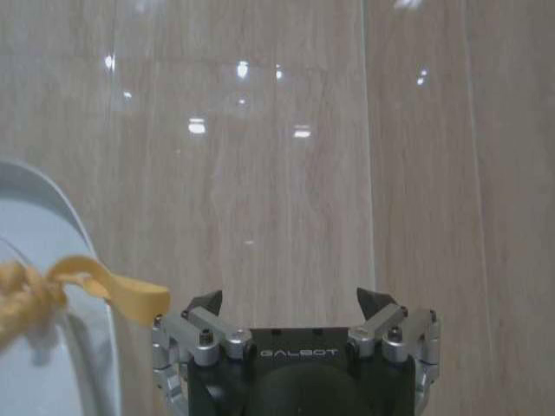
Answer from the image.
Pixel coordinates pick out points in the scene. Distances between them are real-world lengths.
- Please estimate how far point (62, 170) lies from point (477, 101).
- approx 60 centimeters
- Would you say point (370, 93) or point (477, 101) is farther from the camera?
- Point (370, 93), by depth.
- Range to point (232, 217)?
- Approximately 48 centimeters.
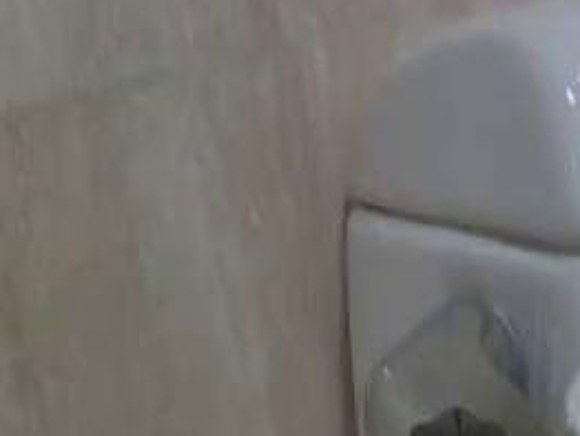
- Please estimate how far point (435, 193) lies from point (335, 251).
- approx 8 centimeters
- Range to point (386, 40)?
- Approximately 36 centimeters.
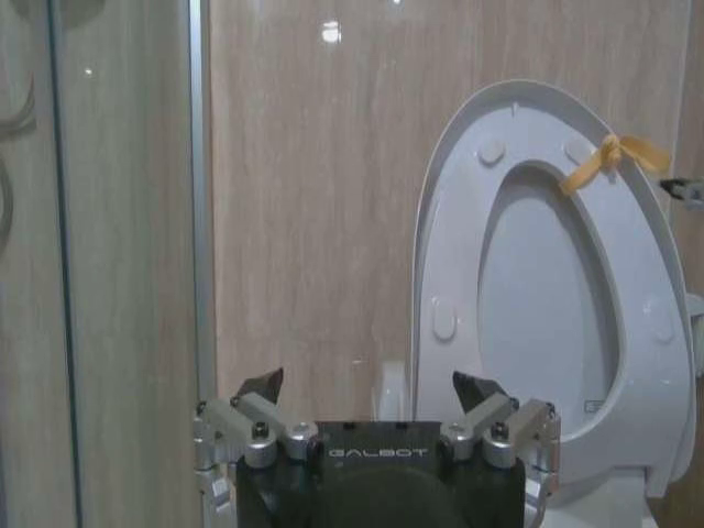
- Please estimate how far point (598, 78) lies from point (402, 332).
- approx 60 centimeters
- Range to point (402, 332)?
- Approximately 81 centimeters.
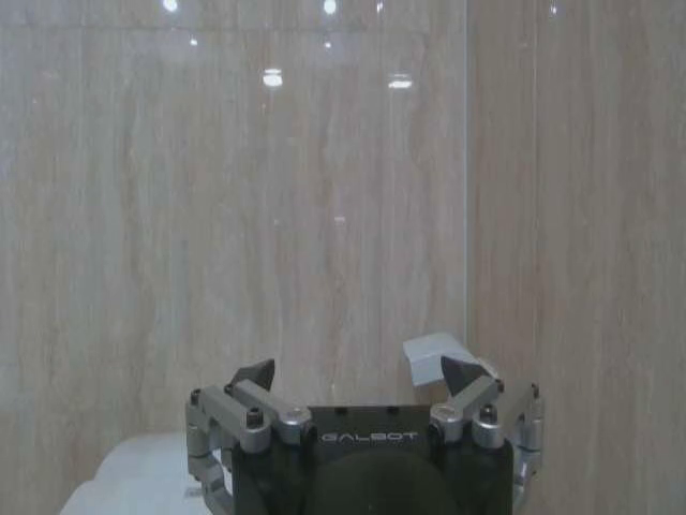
- Please estimate how far point (393, 393) lies from point (233, 273).
- approx 38 centimeters
- Range to point (393, 393)?
- Approximately 72 centimeters.
